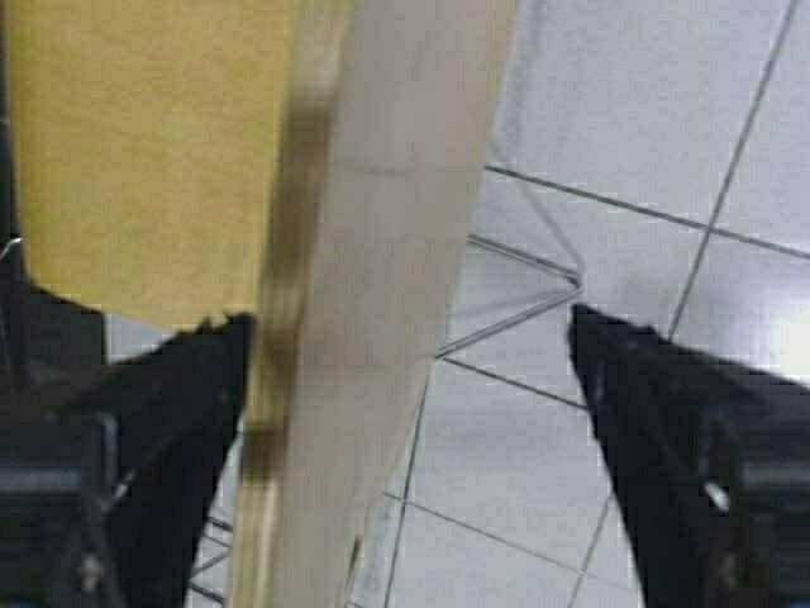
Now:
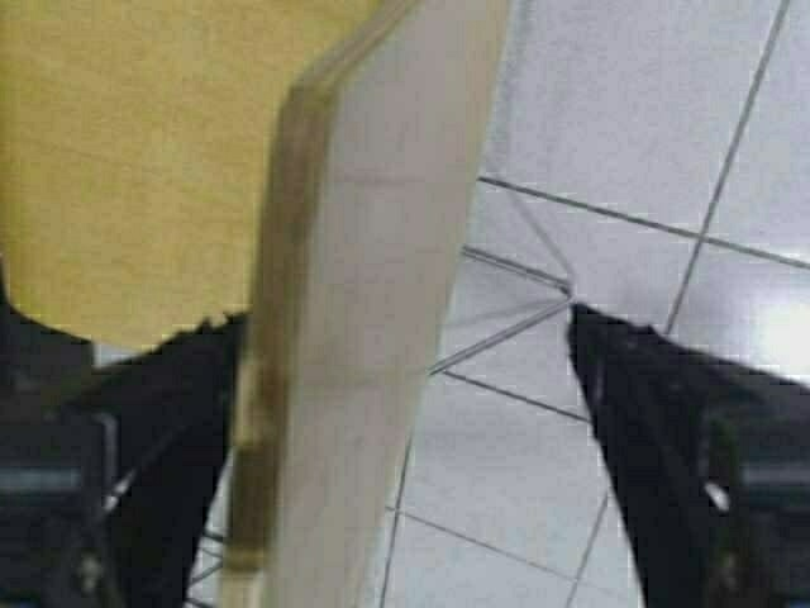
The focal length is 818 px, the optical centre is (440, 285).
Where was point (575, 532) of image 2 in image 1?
[581, 524]
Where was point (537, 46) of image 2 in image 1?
[549, 36]
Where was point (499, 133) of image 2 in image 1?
[511, 122]
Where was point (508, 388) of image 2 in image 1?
[517, 378]
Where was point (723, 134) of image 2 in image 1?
[732, 125]
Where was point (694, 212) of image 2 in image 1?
[704, 202]
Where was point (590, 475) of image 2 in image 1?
[597, 466]
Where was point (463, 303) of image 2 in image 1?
[474, 292]
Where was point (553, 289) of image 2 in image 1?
[562, 279]
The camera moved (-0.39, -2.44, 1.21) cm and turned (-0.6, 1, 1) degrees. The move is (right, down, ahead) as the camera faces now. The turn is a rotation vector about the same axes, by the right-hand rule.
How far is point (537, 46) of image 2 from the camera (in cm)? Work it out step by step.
Match in image 1: (549, 36)
Lens distortion: small
Corrected for the turn = (549, 36) rotated by (0.6, -1, -1) degrees = (530, 25)
Parallax in y = 25 - 46 = -21 px
Pixels from centre = 25 - 285 = -260 px
Depth = (focal length * move down - pixels from centre * move ahead) / parallax = (818 * (-2.44) - (-260) * 1.21) / (-21) = (-1995.92 - (-314.6)) / (-21) = -1681.32 / (-21) = 80.1 cm
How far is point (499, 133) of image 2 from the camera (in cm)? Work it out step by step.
Match in image 1: (511, 122)
Lens distortion: small
Corrected for the turn = (511, 122) rotated by (0.6, -1, -1) degrees = (494, 112)
Parallax in y = 112 - 133 = -21 px
Pixels from centre = 112 - 285 = -173 px
Depth = (focal length * move down - pixels from centre * move ahead) / parallax = (818 * (-2.44) - (-173) * 1.21) / (-21) = (-1995.92 - (-209.33)) / (-21) = -1786.59 / (-21) = 85.1 cm
